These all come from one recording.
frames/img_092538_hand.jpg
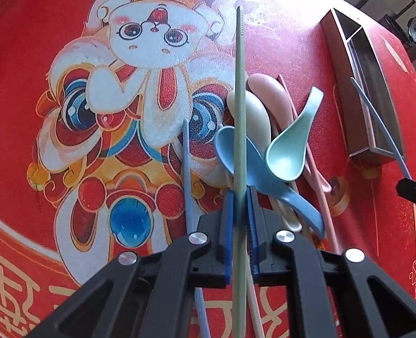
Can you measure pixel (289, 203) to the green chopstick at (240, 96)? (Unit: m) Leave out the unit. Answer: 0.101
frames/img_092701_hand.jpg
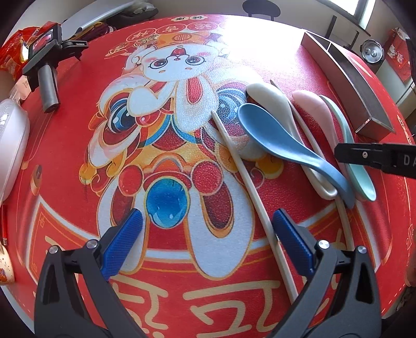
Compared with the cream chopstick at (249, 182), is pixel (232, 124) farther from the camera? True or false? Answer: true
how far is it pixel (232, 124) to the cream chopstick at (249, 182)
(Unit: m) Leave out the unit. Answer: 0.058
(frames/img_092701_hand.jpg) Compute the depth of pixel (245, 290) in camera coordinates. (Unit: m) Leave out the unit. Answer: 0.092
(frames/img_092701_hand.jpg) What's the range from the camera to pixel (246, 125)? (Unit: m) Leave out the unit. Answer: 0.122
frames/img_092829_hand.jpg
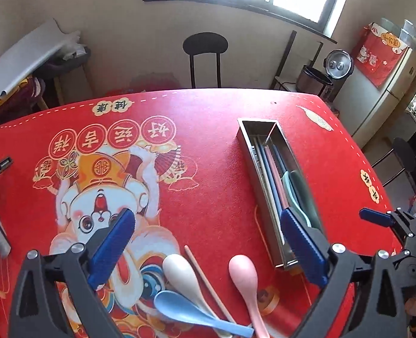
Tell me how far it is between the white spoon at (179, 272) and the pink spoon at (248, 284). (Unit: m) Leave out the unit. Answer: 0.095
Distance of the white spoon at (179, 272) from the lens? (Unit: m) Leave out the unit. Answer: 0.212
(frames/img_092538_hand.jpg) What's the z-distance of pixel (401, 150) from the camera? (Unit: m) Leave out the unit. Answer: 0.224
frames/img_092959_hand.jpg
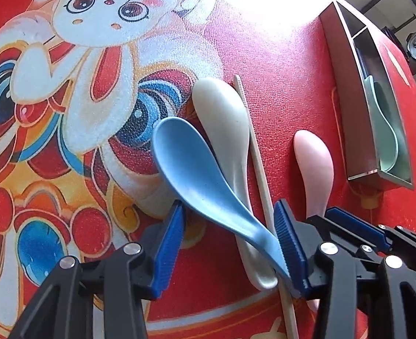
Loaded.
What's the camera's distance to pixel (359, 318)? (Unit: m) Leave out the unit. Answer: 0.158
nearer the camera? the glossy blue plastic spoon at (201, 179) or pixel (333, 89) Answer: glossy blue plastic spoon at (201, 179)
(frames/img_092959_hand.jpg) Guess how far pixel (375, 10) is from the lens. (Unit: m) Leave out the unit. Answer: 0.864
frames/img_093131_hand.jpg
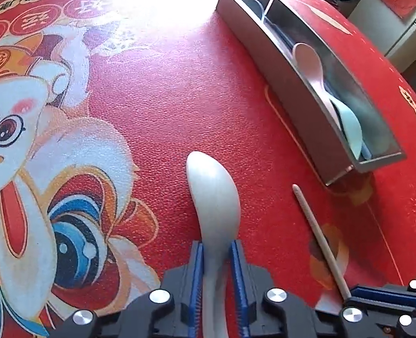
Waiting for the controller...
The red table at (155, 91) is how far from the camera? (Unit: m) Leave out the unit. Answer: 0.187
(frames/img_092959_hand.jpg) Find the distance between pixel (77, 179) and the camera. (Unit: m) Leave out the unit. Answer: 0.116
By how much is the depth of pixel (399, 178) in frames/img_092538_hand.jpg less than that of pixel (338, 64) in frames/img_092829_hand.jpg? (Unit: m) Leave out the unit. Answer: 0.769
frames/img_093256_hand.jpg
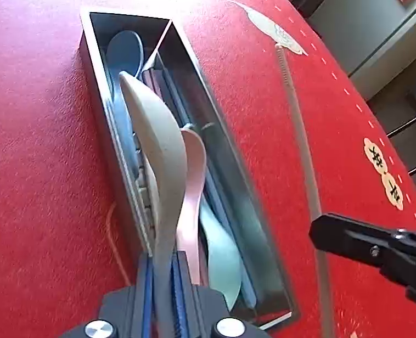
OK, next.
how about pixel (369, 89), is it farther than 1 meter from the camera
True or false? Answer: true
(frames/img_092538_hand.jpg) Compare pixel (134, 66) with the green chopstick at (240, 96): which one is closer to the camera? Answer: green chopstick at (240, 96)
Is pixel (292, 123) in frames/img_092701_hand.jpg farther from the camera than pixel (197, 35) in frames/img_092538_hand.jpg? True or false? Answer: false
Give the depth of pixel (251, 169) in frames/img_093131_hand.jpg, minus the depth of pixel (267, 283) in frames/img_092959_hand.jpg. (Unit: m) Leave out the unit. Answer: 0.052
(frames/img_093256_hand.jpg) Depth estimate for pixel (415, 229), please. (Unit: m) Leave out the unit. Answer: 0.434
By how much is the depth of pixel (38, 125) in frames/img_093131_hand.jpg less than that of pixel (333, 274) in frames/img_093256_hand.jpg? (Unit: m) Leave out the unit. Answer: 0.156
